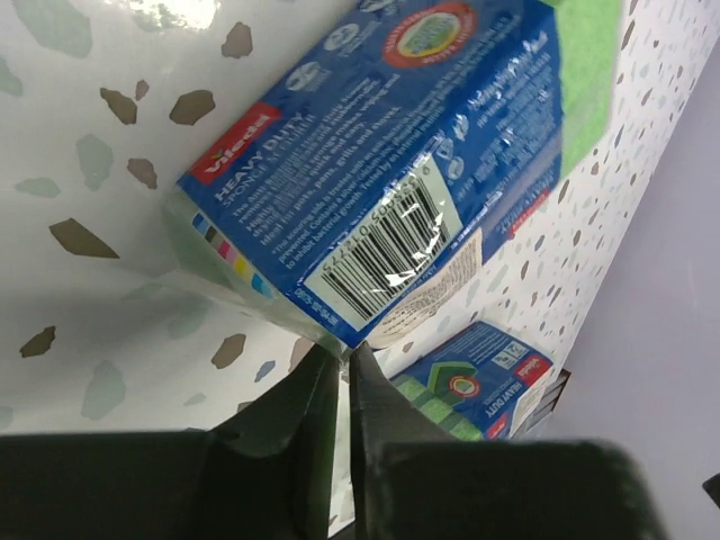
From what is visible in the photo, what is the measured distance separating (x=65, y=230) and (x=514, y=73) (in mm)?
120

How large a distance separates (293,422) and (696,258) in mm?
657

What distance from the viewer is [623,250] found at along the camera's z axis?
1.997 ft

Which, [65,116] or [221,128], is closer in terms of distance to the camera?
[65,116]

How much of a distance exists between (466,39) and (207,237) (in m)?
0.083

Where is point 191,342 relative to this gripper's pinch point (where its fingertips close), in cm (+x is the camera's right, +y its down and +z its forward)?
(-5.5, 0.0, 0.8)

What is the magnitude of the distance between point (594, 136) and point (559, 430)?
0.679 meters

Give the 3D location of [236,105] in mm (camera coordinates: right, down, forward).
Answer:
(-39, -51, 132)

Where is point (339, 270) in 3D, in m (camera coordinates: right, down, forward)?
(-0.006, -0.001, 0.100)

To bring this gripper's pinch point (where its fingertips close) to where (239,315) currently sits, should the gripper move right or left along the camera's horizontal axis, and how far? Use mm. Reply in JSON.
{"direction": "left", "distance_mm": 41}

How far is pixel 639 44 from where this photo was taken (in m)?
0.344

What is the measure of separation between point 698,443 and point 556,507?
2.391ft

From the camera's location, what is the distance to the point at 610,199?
18.27 inches

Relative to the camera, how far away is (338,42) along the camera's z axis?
13.3 cm

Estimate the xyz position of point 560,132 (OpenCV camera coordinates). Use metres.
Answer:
(0.056, -0.041, 0.127)

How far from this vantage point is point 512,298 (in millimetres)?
373

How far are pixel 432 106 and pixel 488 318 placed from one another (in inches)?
10.78

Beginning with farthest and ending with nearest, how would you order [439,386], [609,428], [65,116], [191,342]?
[609,428] → [439,386] → [191,342] → [65,116]

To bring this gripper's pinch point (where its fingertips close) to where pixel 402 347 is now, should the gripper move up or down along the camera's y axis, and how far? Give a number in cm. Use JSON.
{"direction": "down", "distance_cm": 2.1}

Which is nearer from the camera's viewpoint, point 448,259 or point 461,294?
point 448,259

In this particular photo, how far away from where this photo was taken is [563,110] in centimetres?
12.2

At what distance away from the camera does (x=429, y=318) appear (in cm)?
27.9

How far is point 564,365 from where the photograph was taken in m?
0.684

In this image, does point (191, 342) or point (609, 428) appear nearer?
point (191, 342)

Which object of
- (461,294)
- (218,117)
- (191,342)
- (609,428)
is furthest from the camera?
(609,428)

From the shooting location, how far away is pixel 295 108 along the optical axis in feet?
0.402

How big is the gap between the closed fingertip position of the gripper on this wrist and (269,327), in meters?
0.046
